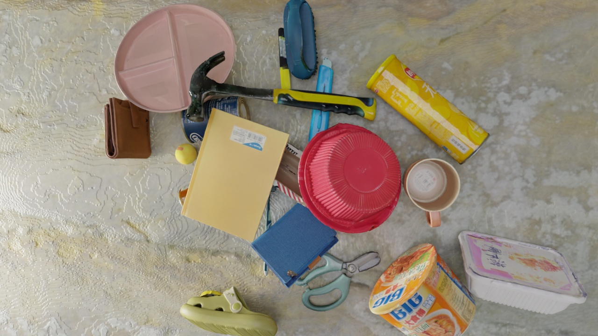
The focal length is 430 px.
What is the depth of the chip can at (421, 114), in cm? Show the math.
Edge pixels: (377, 68), (476, 150)
Physical size across the view ≈ 22.0 cm
Apparent size = √((476 - 377)² + (150 - 68)²) = 129 px
Distance = focal length × physical size / apparent size = 430 × 22.0 / 129 = 73.3 cm
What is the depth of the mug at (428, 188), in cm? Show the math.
Edge pixels: (432, 158), (432, 227)
Physical size across the view ≈ 11.7 cm
Apparent size = 227 - 158 = 69 px
Distance = focal length × physical size / apparent size = 430 × 11.7 / 69 = 72.9 cm
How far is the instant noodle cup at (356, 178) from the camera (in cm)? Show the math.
Edge pixels: (347, 123), (347, 233)
Physical size across the view ≈ 18.4 cm
Apparent size = 233 - 123 = 110 px
Distance = focal length × physical size / apparent size = 430 × 18.4 / 110 = 71.9 cm
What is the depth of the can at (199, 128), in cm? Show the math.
Edge pixels: (182, 129), (246, 103)
Physical size across the view ≈ 12.7 cm
Apparent size = √((246 - 182)² + (129 - 103)²) = 69 px
Distance = focal length × physical size / apparent size = 430 × 12.7 / 69 = 79.1 cm
